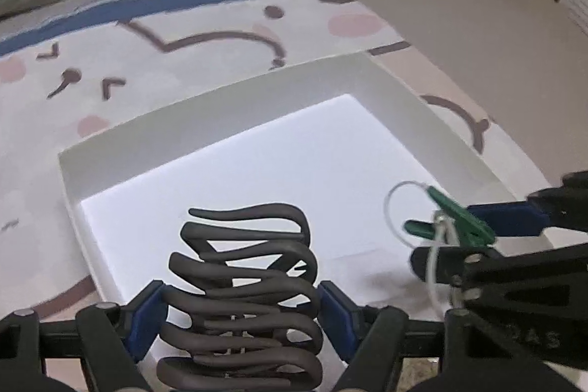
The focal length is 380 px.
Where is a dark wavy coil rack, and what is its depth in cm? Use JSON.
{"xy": [238, 345], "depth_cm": 12.3}
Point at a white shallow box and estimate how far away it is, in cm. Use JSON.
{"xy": [322, 137], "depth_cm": 30.8}
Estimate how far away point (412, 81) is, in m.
0.347
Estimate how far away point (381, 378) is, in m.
0.066
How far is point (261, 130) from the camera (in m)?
0.304
